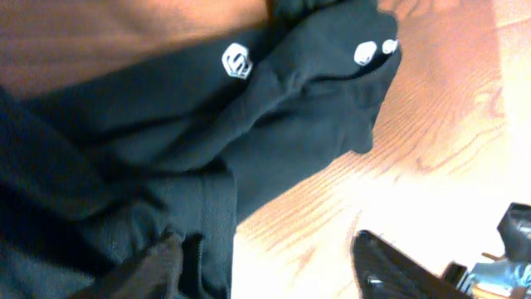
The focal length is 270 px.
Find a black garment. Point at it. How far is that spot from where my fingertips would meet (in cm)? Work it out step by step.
Where the fingertips would meet: at (265, 245), depth ≈ 9.5 cm
Black garment: at (137, 150), depth ≈ 14.6 cm
Ahead = object depth − fingertip depth = 14.6 − 9.5 = 5.1 cm
Right of the fingertips ≈ -7.0 cm
Down from the fingertips ≈ -3.3 cm
Total distance = √(ahead² + right² + down²) = √(5.1² + (-7.0)² + (-3.3)²) = 9.3 cm
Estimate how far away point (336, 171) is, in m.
0.27
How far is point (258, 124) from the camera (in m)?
0.18
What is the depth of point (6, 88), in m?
0.13
